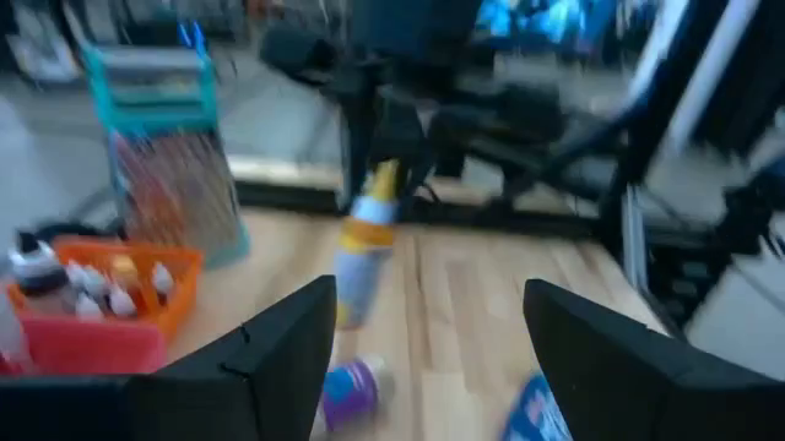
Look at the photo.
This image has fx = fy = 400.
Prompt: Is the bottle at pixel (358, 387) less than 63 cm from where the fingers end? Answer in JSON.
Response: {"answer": true}

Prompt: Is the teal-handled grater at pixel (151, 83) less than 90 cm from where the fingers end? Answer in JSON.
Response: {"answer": true}

